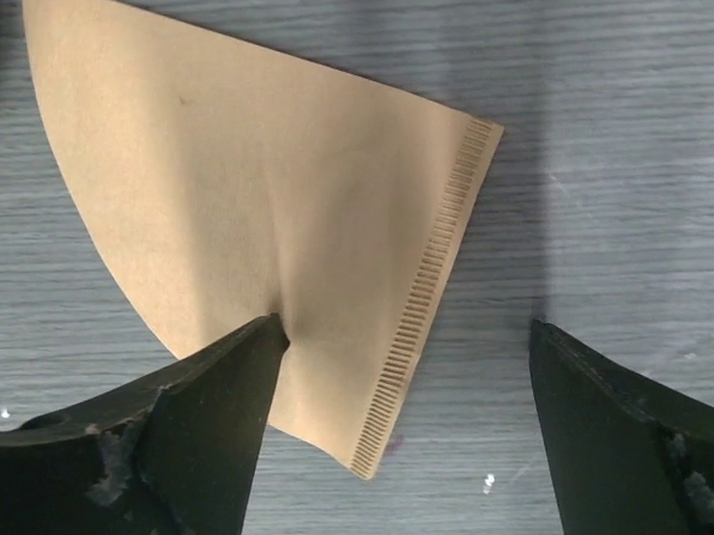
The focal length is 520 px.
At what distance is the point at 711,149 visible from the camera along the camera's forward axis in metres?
0.123

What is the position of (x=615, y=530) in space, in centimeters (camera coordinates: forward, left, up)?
(8.3, -4.4, -4.5)

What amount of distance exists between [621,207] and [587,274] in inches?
0.80

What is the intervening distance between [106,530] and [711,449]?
3.01 inches

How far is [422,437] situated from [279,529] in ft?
0.213

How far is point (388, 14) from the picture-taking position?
122 millimetres

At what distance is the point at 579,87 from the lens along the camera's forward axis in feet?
0.402

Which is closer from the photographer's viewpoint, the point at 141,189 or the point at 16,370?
the point at 141,189

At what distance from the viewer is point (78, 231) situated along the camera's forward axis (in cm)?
15.1

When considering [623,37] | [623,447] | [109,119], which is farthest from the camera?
[109,119]

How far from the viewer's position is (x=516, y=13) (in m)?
0.119

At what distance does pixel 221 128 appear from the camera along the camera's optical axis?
136 millimetres

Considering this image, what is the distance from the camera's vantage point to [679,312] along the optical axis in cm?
14.0

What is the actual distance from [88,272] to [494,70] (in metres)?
0.124

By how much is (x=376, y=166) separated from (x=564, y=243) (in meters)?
0.055

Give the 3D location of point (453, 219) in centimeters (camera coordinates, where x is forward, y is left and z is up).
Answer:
(13.7, -2.6, 1.3)

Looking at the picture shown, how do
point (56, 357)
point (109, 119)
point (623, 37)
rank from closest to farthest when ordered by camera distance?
point (623, 37) → point (109, 119) → point (56, 357)

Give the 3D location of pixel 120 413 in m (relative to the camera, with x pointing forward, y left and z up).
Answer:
(0.083, 0.036, -0.022)

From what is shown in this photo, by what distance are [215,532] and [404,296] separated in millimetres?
73

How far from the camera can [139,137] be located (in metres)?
0.139

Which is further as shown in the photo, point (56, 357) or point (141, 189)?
point (56, 357)

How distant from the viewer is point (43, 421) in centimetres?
8.2

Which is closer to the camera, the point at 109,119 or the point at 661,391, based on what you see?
the point at 661,391
